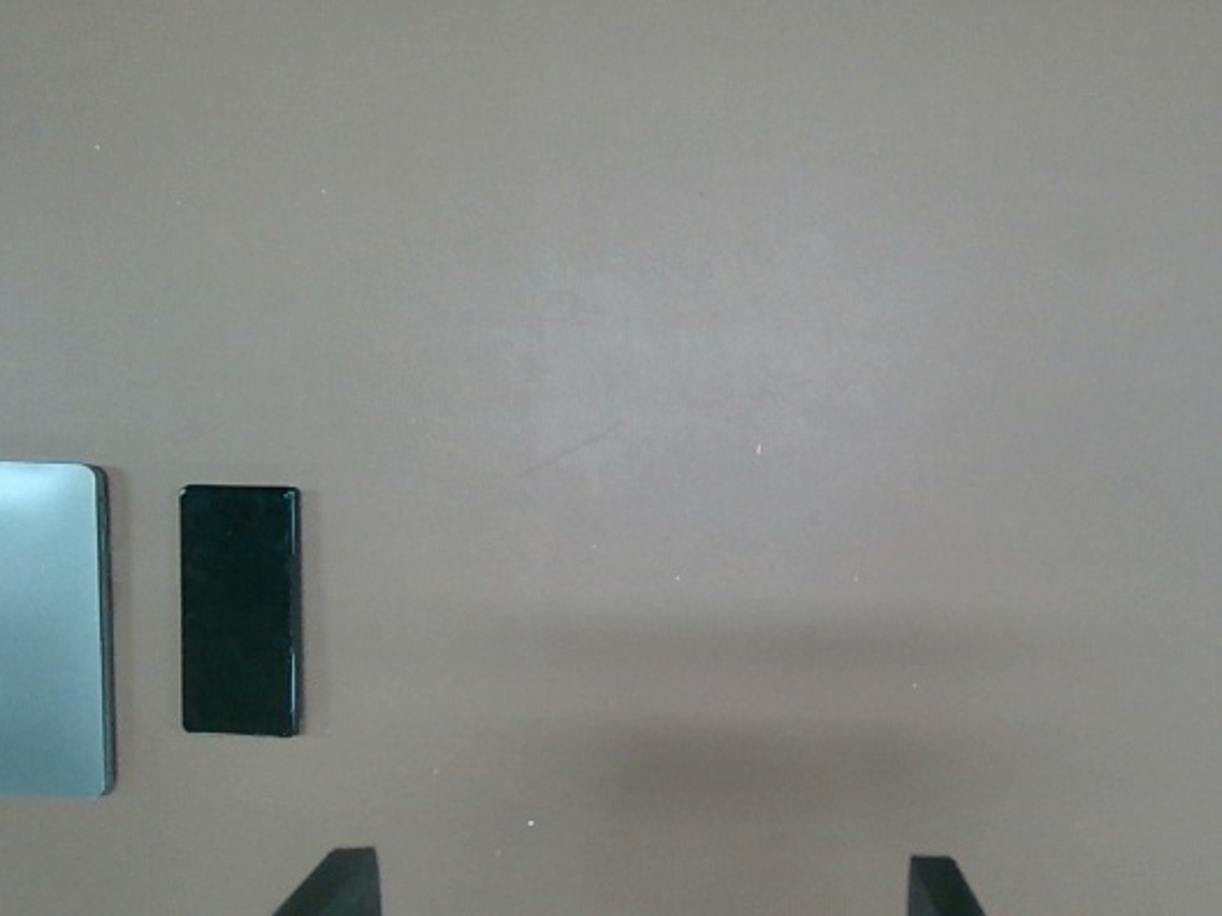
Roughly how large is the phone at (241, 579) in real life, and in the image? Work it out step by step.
Physical size ≈ 15.4 cm
Edges: (241, 488), (241, 733)
Size in the image = 733 - 488 = 245 px
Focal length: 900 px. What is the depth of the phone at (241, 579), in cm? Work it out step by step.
Depth = focal length · physical size / size in the image = 900 · 15.4 / 245 = 56.6 cm
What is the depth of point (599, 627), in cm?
56.0
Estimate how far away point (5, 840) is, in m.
0.575
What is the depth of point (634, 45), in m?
0.529
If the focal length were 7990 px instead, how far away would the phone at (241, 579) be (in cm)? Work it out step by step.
Depth = focal length · physical size / size in the image = 7990 · 15.4 / 245 = 502.2 cm
